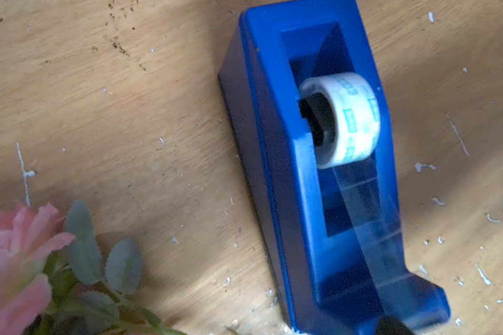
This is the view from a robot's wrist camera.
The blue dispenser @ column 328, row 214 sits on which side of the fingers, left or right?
Right.

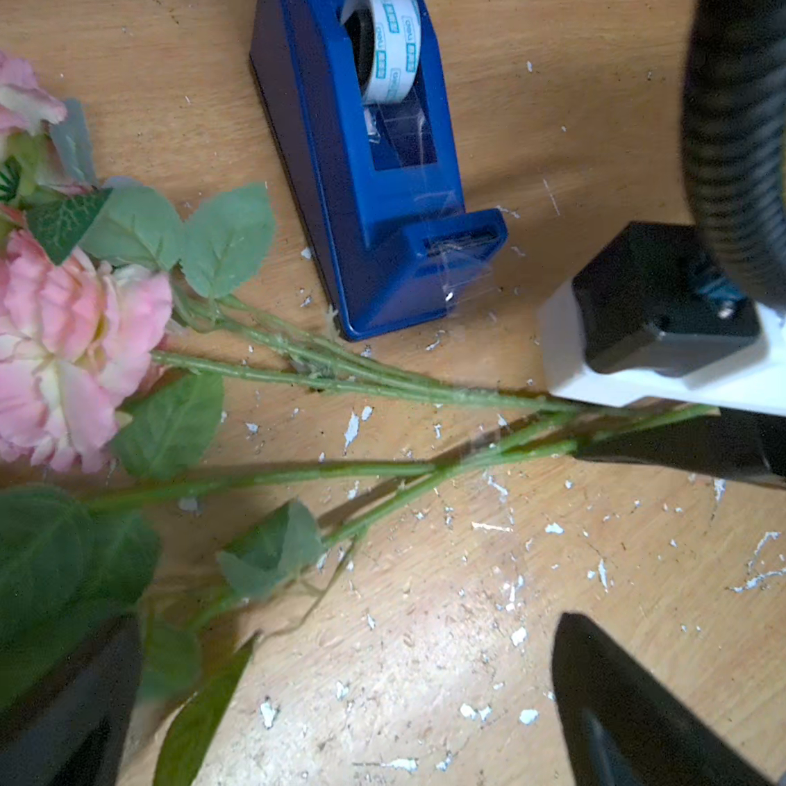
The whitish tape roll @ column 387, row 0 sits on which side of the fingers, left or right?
Right.

